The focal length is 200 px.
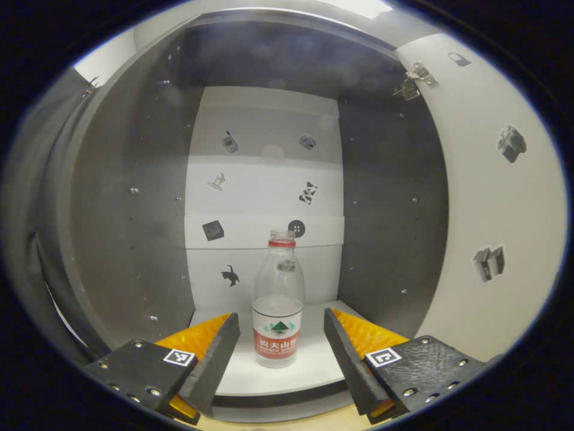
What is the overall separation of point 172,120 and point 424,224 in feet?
1.385

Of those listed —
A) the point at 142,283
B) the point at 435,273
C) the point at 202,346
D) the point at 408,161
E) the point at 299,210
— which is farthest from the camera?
the point at 299,210

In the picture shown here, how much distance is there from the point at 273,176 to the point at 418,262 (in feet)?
1.148

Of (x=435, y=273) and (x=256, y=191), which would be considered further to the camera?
(x=256, y=191)

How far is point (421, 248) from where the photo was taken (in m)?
0.224

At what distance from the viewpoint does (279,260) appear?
0.199m

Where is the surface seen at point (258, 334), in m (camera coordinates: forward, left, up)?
(0.193, 0.035, -0.168)

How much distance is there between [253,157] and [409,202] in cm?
33.4

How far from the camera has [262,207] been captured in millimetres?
418

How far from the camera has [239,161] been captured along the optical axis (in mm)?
403

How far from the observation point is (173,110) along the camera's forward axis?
0.726 feet

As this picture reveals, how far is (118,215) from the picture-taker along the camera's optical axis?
0.123 meters

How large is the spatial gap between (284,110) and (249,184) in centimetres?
24.7

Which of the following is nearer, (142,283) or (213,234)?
(142,283)

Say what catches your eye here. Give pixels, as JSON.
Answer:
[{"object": "clear plastic bottle", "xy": [277, 305]}, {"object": "cabinet door", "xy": [489, 197]}, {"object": "white cabinet floor", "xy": [313, 365]}]

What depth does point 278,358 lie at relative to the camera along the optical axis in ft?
0.629

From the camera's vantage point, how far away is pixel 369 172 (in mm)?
353

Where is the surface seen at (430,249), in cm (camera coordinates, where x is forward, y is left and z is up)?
(20.6, -20.1, -5.2)
